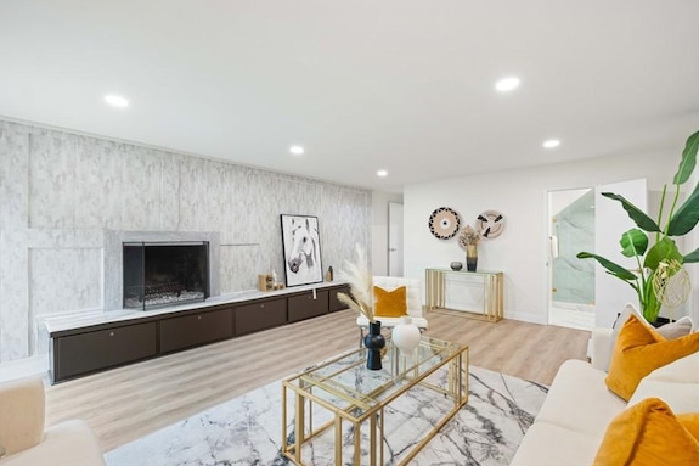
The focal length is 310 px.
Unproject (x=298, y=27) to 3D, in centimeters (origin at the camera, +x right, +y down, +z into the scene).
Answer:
(-26, -106, 162)

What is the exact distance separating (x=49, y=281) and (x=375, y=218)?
210 inches

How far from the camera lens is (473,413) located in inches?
86.3

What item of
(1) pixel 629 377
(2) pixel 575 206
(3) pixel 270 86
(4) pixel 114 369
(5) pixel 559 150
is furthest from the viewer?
(2) pixel 575 206

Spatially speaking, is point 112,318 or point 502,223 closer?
point 112,318

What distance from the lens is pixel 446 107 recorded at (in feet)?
8.41

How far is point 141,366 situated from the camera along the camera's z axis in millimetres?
3047

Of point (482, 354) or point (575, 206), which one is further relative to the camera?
point (575, 206)

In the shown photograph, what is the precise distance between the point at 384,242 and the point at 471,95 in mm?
5068

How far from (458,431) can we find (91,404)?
8.92ft

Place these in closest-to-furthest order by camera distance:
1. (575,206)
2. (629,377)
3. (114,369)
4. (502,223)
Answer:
(629,377) < (114,369) < (502,223) < (575,206)

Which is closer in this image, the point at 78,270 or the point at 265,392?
the point at 265,392

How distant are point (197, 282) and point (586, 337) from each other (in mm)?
5081

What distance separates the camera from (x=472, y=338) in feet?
12.7

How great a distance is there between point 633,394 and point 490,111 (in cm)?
217

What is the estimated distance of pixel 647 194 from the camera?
3.72m

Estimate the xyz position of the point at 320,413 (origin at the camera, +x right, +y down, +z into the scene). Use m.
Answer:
(-0.21, 1.31, 2.22)

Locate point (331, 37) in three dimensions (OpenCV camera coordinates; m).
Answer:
(-0.10, -1.05, 1.69)

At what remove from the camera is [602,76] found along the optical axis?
207cm

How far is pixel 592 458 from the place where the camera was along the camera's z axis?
1.17m

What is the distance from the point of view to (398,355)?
7.25ft

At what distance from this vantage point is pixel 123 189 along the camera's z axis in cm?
351

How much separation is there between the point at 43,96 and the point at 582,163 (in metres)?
5.90
